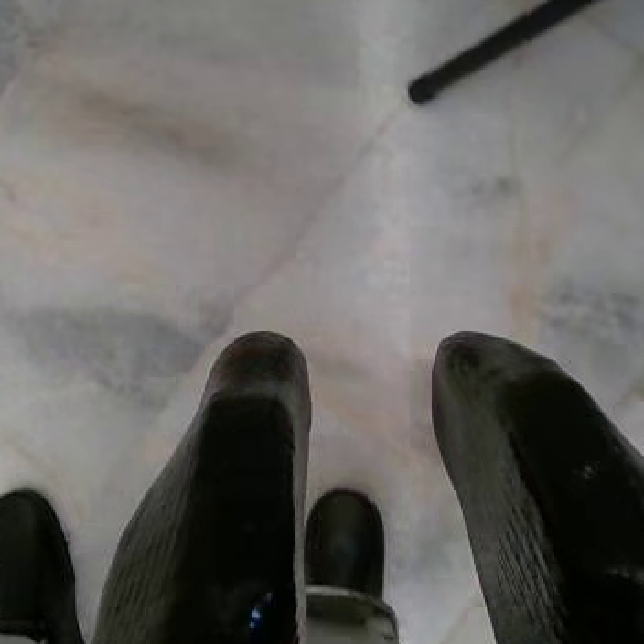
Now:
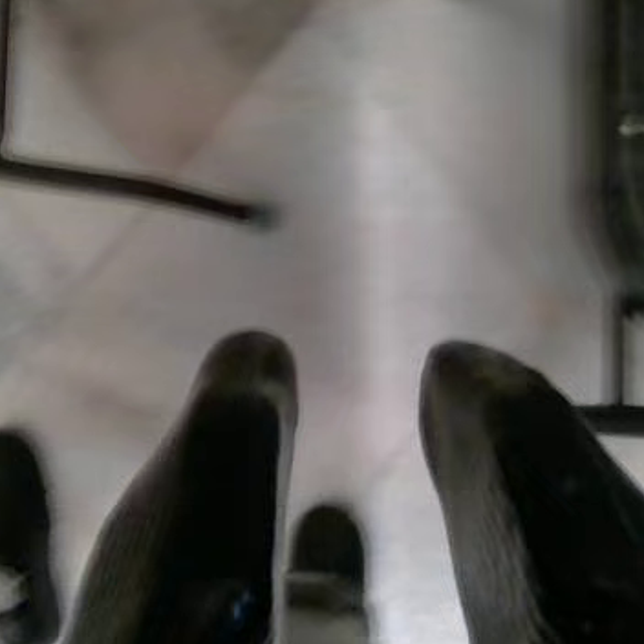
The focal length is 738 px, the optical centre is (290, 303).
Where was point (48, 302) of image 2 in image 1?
[47, 16]
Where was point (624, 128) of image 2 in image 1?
out of view
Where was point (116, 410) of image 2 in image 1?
[115, 109]
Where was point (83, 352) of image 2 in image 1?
[82, 58]
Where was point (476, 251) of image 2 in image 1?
out of view
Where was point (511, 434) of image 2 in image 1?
on the gripper
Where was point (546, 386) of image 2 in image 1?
on the gripper
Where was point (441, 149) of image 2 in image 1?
out of view
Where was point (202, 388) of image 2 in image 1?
on the gripper
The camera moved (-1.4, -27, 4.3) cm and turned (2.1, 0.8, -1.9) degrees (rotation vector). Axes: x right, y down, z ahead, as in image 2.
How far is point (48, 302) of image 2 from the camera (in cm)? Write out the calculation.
In image 1: (47, 16)
Lens distortion: small
With the camera's turn undone = (47, 16) rotated by (-2.1, -0.8, 1.9) degrees = (48, 38)
Disparity in y = 38 - 302 = -264 px
Pixels from centre = 38 - 303 = -265 px
Depth = (focal length * move down - pixels from centre * move ahead) / disparity = (738 * (-27) - (-265) * 4.3) / (-264) = (-19926 - (-1139.5)) / (-264) = -18786.5 / (-264) = 71.2 cm
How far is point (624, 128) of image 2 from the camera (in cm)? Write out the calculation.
In image 1: out of view, so can't triangulate
Depth: about 25.3 cm
